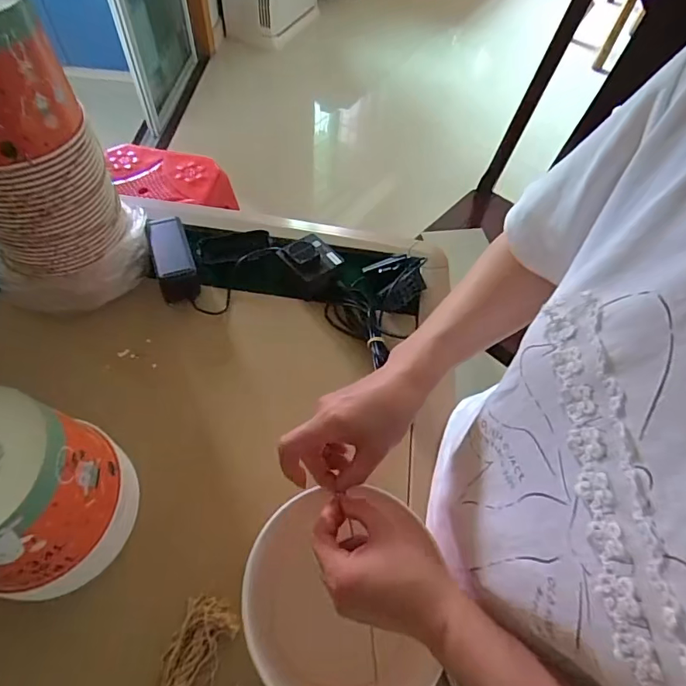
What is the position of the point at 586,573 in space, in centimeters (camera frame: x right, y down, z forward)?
(12.2, 11.5, 25.8)

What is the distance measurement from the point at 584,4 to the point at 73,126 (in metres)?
1.08

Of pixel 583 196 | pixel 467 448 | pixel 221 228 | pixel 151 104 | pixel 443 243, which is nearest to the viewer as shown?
pixel 583 196

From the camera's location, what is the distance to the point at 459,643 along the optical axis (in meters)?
0.34

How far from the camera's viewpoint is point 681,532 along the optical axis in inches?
8.80

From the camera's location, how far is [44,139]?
47.1 cm

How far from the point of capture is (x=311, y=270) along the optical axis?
2.177 feet

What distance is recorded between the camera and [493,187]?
4.447ft

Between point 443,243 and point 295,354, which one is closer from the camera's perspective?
point 295,354

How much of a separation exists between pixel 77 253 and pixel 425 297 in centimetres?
47.2

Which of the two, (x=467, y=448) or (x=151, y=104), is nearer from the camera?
(x=467, y=448)

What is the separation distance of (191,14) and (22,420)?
2.62 meters

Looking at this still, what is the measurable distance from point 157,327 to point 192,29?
2387 mm

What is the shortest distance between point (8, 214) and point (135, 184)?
0.55 meters

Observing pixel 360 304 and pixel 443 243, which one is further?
pixel 443 243

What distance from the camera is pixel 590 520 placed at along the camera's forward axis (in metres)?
0.26

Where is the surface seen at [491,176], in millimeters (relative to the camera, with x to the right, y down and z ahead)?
(413, -471, 1314)

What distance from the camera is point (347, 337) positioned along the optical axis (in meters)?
0.66

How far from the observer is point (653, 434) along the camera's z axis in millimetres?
241

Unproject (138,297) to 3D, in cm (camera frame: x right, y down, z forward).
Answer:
(-28.4, -6.5, 64.0)

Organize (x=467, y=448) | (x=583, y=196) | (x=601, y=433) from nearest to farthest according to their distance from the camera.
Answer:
(x=601, y=433) < (x=583, y=196) < (x=467, y=448)

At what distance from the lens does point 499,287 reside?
412mm

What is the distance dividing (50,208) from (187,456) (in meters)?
0.35
